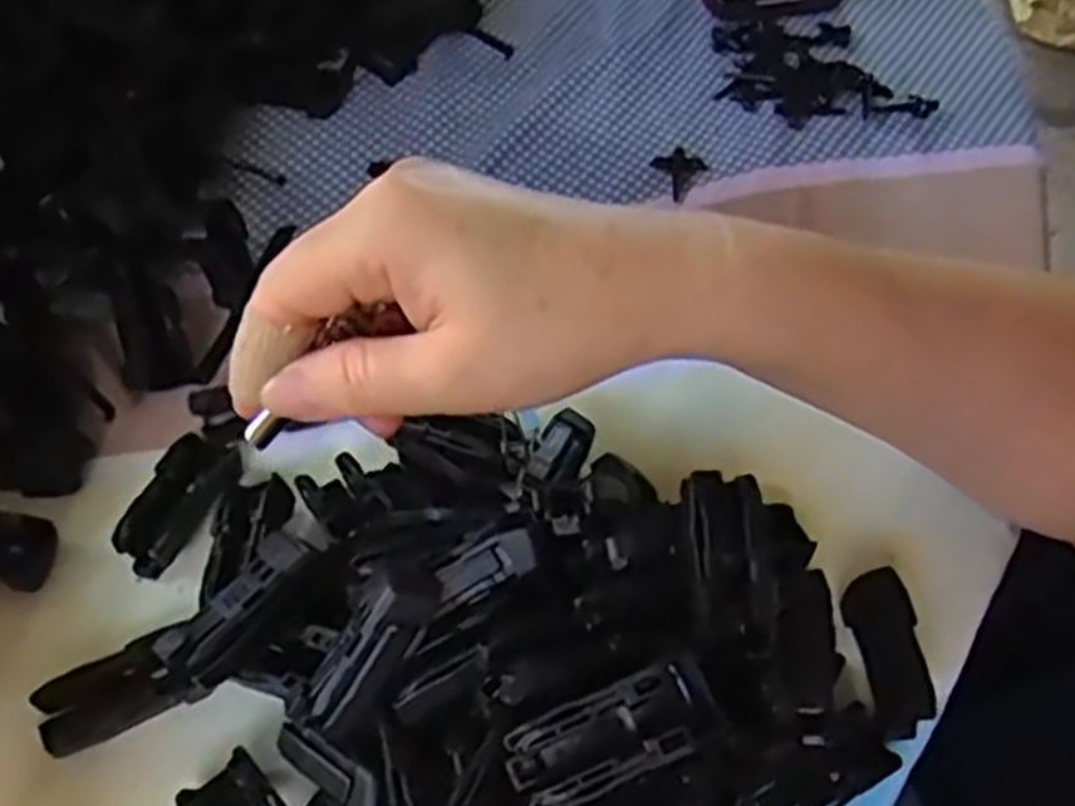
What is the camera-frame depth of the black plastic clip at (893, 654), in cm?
28.7
